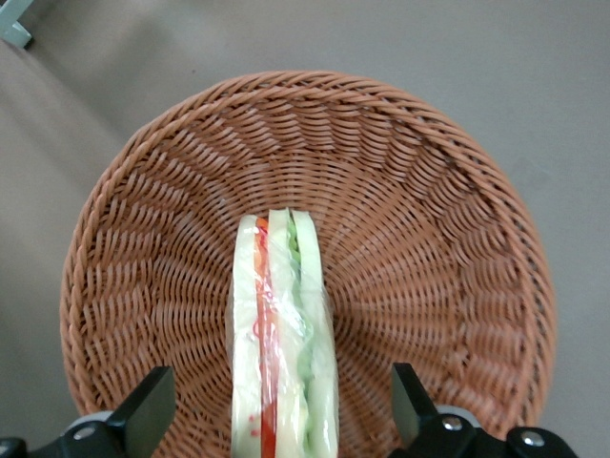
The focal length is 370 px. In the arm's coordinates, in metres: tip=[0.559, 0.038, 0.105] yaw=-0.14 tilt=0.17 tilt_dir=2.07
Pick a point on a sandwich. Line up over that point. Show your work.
Sandwich: at (283, 334)
Going straight down, the gripper lands at: (283, 346)
Error right in the picture ~ -0.001 m
Error up in the picture ~ 0.004 m
Picture right, in the arm's axes = (cos(yaw), sin(yaw)) = (cos(-0.14), sin(-0.14)) = (0.990, -0.140)
Picture up, in the arm's axes = (-sin(yaw), cos(yaw)) = (0.140, 0.990)
Move = error right * picture right + error up * picture up = -0.001 * (0.990, -0.140) + 0.004 * (0.140, 0.990) = (0.000, 0.004) m
Goal = tip + move = (0.559, 0.038) + (0.000, 0.004) = (0.559, 0.042) m
Length of the move = sqrt(0.000**2 + 0.004**2) = 0.004 m
Already lined up (within 0.02 m)? 0.004 < 0.02, so yes
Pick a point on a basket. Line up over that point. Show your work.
Basket: at (429, 239)
Going straight down, the gripper lands at: (283, 346)
Error right in the picture ~ 0.086 m
Error up in the picture ~ 0.046 m
Picture right, in the arm's axes = (cos(yaw), sin(yaw)) = (cos(-0.14), sin(-0.14)) = (0.990, -0.140)
Picture up, in the arm's axes = (-sin(yaw), cos(yaw)) = (0.140, 0.990)
Move = error right * picture right + error up * picture up = 0.086 * (0.990, -0.140) + 0.046 * (0.140, 0.990) = (0.092, 0.033) m
Goal = tip + move = (0.559, 0.038) + (0.092, 0.033) = (0.651, 0.071) m
Length of the move = sqrt(0.092**2 + 0.033**2) = 0.098 m
Already lined up (within 0.02 m)? 0.098 >= 0.02, so no
